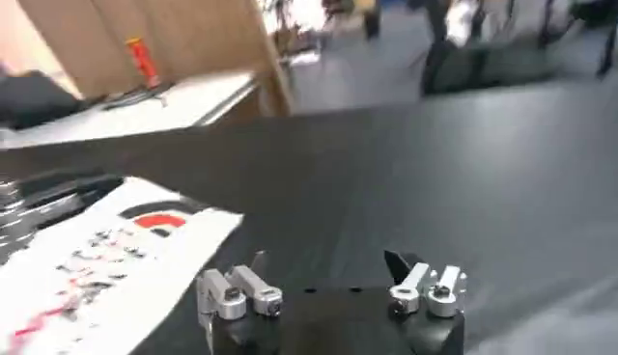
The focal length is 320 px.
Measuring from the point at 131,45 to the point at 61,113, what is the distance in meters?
0.454

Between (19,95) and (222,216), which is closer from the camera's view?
(222,216)

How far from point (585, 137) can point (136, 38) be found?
1.819m

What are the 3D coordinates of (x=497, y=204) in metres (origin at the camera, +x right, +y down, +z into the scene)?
(0.200, 0.024, 0.334)

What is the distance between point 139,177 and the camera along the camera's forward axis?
59.9 cm

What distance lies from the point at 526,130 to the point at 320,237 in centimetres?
33.9

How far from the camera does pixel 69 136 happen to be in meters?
1.062

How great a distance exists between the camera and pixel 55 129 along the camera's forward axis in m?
1.225

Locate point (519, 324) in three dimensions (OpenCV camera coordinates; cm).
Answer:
(15.1, 10.3, 22.5)

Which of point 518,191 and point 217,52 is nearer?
point 518,191

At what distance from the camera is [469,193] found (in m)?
0.358

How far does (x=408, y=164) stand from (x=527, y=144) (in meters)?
0.155

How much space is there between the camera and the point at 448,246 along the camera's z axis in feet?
0.986

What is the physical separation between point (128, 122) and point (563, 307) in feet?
3.861

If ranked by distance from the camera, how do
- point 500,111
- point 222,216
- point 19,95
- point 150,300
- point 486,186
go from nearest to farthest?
point 150,300 < point 486,186 < point 222,216 < point 500,111 < point 19,95

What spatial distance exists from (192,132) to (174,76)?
1015 millimetres

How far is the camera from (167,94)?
4.380 ft

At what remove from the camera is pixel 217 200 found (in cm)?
46.9

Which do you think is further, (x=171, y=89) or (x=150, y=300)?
(x=171, y=89)

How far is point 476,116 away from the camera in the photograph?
20.18 inches

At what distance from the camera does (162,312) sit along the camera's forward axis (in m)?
0.289

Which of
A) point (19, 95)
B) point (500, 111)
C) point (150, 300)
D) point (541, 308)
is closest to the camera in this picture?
point (541, 308)

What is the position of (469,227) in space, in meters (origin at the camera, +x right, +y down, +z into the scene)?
(0.159, 0.045, 0.315)
